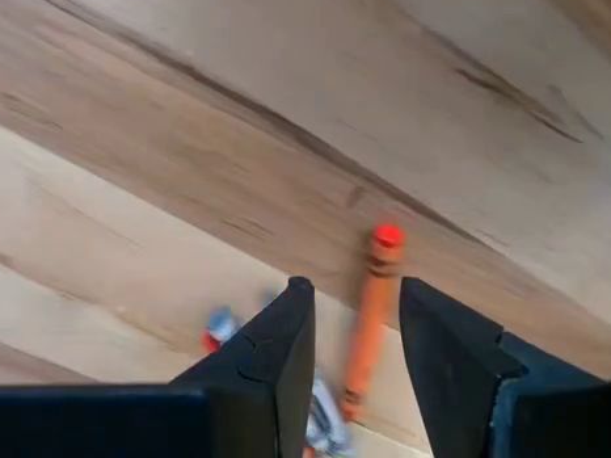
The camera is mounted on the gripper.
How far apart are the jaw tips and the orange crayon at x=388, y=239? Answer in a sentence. The distance from the fingertips to the orange crayon at x=388, y=239 is 2.3 centimeters.
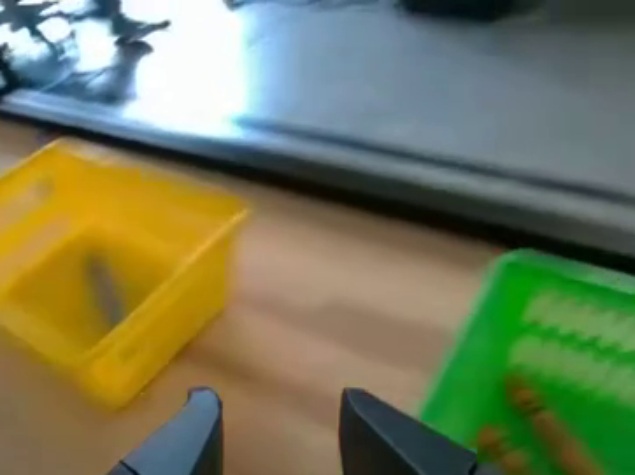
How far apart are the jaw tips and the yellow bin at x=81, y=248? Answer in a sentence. The distance from the fingertips to the yellow bin at x=81, y=248 is 27.5 centimeters.
